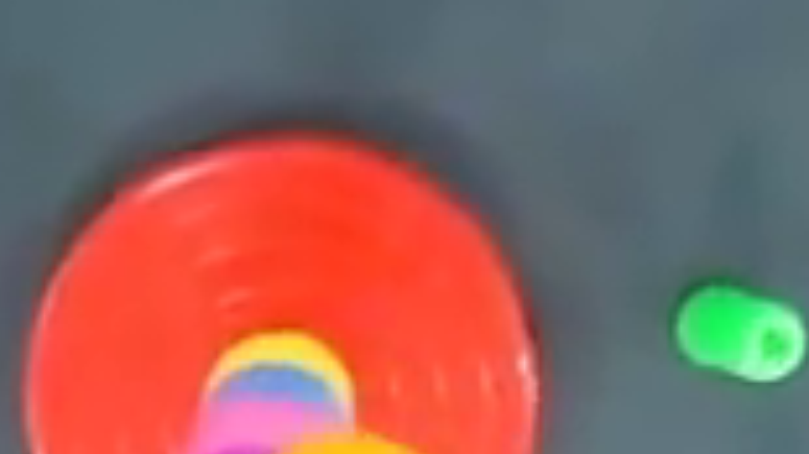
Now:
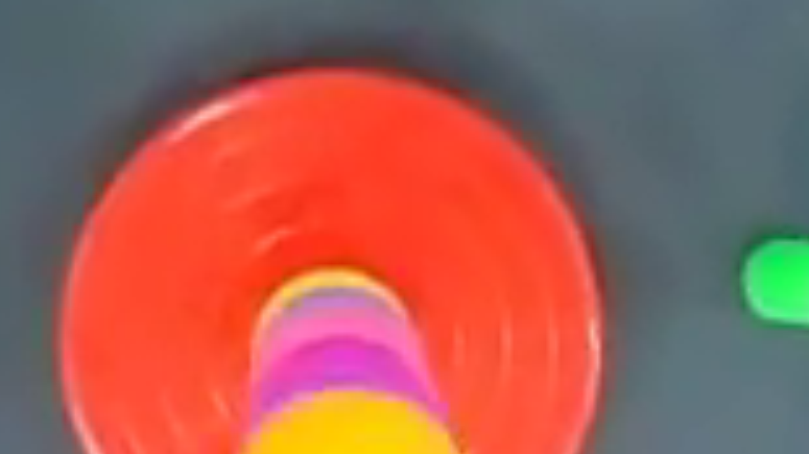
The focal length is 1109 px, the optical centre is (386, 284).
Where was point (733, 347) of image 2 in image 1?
[670, 391]
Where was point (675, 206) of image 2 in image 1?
[613, 257]
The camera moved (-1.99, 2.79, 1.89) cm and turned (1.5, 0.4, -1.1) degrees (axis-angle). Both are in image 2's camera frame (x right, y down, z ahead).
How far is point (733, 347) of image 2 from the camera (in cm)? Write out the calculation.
In image 1: (670, 391)
Lens distortion: too large to triangulate
Depth ~ 36.5 cm
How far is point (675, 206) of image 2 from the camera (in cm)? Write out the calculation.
In image 1: (613, 257)
Lens distortion: small
With the camera's turn undone = (613, 257) rotated by (-1.5, -0.4, 1.1) degrees = (605, 290)
Parallax in y = 290 - 206 = 84 px
Pixels from centre = 290 - 284 = 6 px
Depth = (focal length * move down - pixels from centre * move ahead) / parallax = (1109 * 2.79 - 6 * 1.89) / 84 = (3094.11 - 11.34) / 84 = 3082.77 / 84 = 36.7 cm
